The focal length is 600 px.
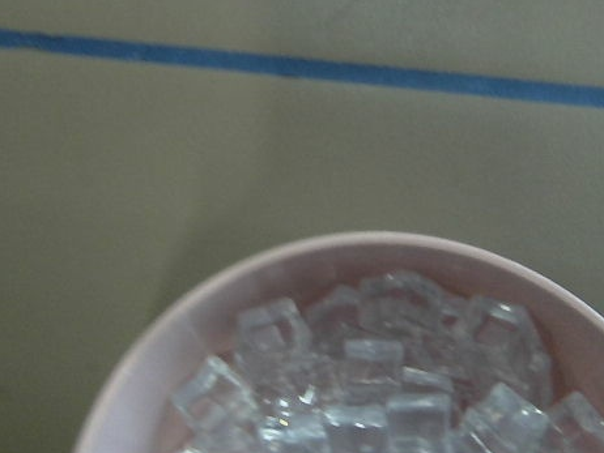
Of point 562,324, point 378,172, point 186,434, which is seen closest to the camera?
point 562,324

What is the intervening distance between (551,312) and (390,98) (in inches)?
5.40

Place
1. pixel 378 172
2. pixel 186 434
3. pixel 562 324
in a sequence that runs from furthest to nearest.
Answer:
pixel 378 172 > pixel 186 434 > pixel 562 324

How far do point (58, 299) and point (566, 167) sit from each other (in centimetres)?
25.3

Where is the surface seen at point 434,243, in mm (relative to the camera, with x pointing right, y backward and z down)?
(41, -188, 5)

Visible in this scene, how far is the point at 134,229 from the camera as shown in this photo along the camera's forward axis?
297 mm

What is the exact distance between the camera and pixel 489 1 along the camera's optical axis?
11.60 inches

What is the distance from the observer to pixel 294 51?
0.300 metres

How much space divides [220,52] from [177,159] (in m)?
0.058

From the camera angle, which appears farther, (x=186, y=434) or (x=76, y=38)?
(x=76, y=38)

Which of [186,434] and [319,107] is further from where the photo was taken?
[319,107]

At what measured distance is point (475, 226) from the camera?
11.22 inches

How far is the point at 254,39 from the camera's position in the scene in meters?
0.302

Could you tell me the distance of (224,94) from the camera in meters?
0.300

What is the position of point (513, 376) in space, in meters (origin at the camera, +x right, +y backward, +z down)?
(0.078, -0.224, 0.056)

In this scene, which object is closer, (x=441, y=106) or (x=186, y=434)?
(x=186, y=434)

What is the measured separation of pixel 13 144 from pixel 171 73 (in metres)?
0.087

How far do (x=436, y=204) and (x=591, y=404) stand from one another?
110mm

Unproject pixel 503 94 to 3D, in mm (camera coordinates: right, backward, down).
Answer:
(98, -290, -64)

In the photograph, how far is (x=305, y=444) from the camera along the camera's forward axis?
220 millimetres

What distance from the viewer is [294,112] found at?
297 mm

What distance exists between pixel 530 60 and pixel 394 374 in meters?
0.167

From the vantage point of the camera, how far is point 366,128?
29.3 centimetres
